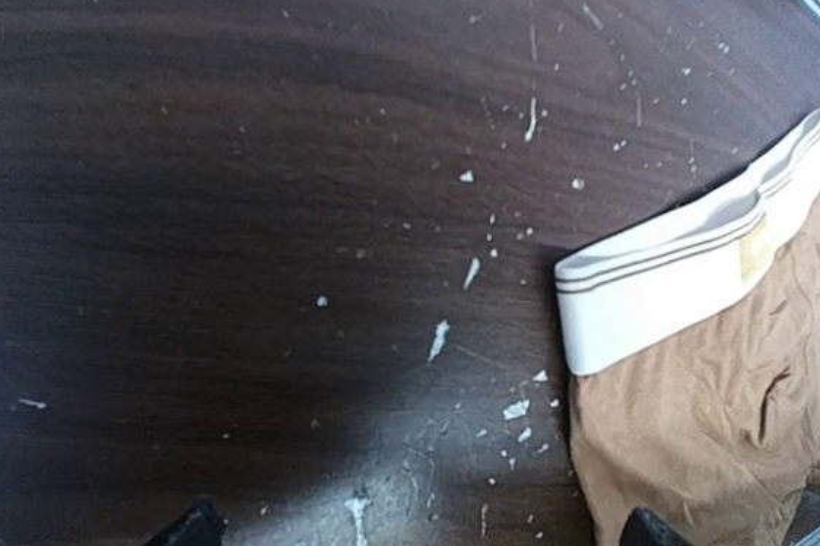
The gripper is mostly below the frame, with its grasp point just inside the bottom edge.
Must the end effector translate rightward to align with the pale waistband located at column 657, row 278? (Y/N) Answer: Y
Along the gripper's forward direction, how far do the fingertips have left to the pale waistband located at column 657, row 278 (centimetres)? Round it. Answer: 10 centimetres
